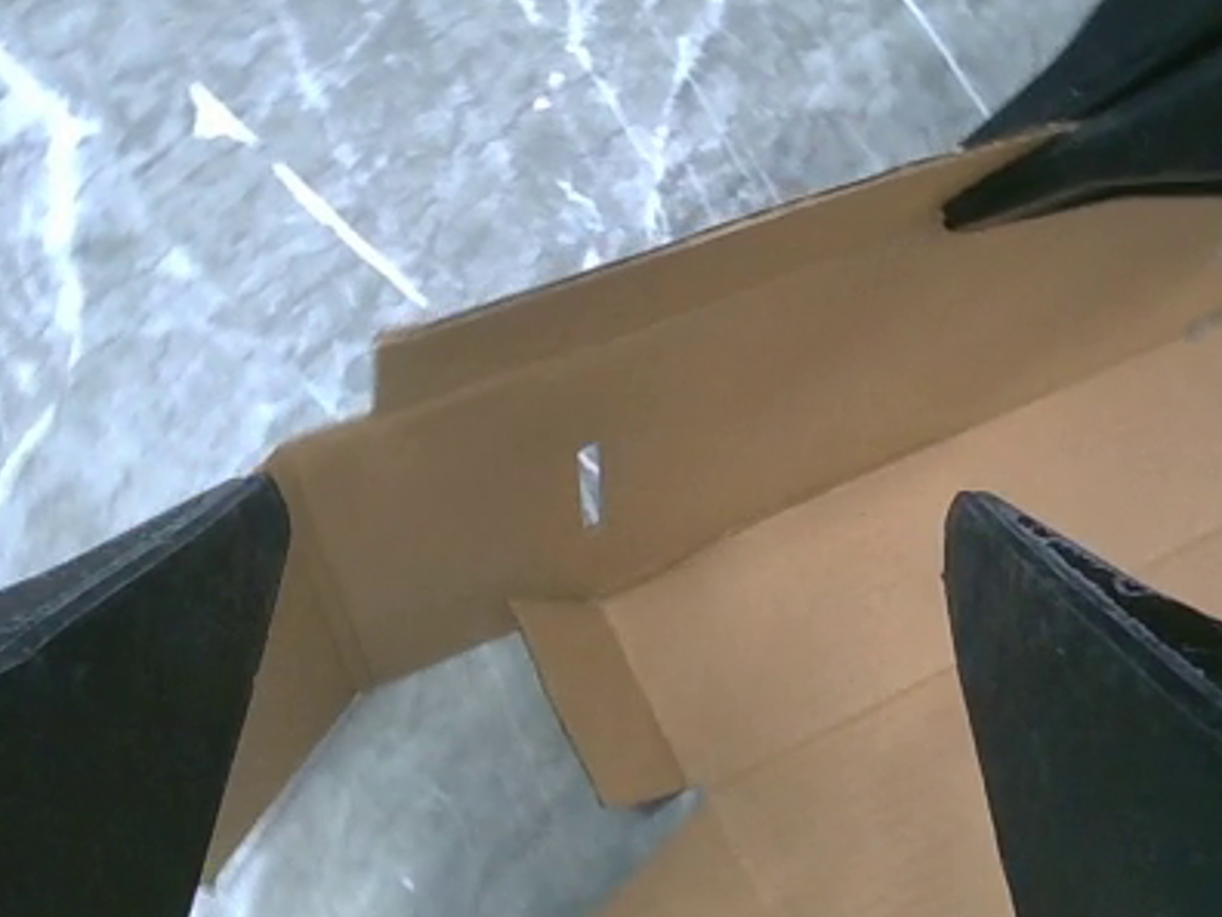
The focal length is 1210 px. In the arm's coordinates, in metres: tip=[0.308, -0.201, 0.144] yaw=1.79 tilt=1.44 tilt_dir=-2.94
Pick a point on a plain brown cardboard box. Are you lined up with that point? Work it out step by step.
Plain brown cardboard box: at (788, 384)
Going straight down, the gripper lands at: (580, 753)
Offset right in the image ≈ 0.037 m
Offset up in the image ≈ 0.062 m
Image right, in the arm's axes = (cos(yaw), sin(yaw)) = (cos(1.79), sin(1.79)) = (-0.217, 0.976)
Image up, in the arm's axes = (-sin(yaw), cos(yaw)) = (-0.976, -0.217)
Move = offset right · image right + offset up · image up = 0.037 · (-0.217, 0.976) + 0.062 · (-0.976, -0.217) = (-0.069, 0.023) m
New position = tip + move = (0.308, -0.201) + (-0.069, 0.023) = (0.239, -0.178) m
Distance to move = √((-0.069)² + 0.023²) = 0.073 m
Lined up (within 0.02 m)? 0.073 ≥ 0.02, so no
